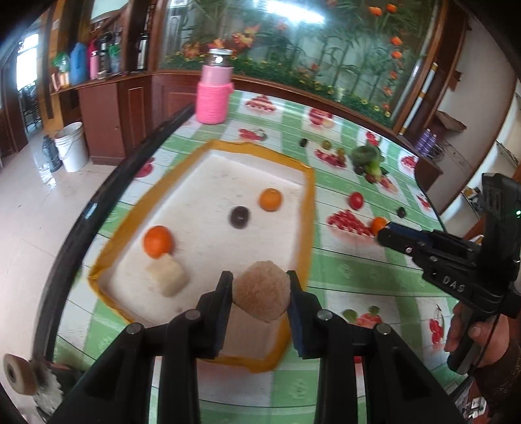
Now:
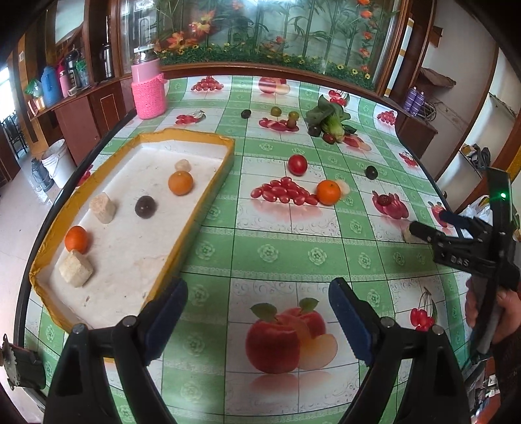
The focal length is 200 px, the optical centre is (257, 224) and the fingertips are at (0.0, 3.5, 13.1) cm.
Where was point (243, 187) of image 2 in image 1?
[318, 214]
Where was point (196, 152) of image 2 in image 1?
[271, 171]
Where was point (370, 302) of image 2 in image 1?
[405, 311]
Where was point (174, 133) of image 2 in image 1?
[253, 149]
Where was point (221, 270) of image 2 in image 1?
[316, 283]
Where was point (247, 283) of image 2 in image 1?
[336, 294]
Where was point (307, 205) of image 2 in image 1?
[365, 236]
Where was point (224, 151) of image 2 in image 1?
[302, 177]
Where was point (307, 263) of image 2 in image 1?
[369, 280]
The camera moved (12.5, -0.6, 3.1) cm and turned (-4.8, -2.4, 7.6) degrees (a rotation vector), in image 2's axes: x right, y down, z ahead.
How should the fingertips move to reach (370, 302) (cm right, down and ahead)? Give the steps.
In image 1: (405, 311)
Lens distortion: too large to triangulate
Estimated depth: about 19.0 cm
Right of the camera: about 12.9 cm
Down from the camera: about 8.8 cm
Offset = (right, down, depth) - fingertips = (12.9, 8.8, 19.0) - (0.0, 3.5, 13.1) = (12.9, 5.3, 5.9) cm
Would closing now pinch that exact spot? no
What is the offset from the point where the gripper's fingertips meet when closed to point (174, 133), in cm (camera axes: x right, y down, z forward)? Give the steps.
In image 1: (253, 149)
Lens distortion: too large to triangulate
Estimated depth: about 27.0 cm
Right of the camera: about -12.9 cm
Down from the camera: about -14.2 cm
Offset = (right, down, depth) - fingertips = (-12.9, -14.2, 27.0) - (0.0, 3.5, 13.1) = (-12.9, -17.7, 13.9) cm
Would closing now pinch that exact spot? no
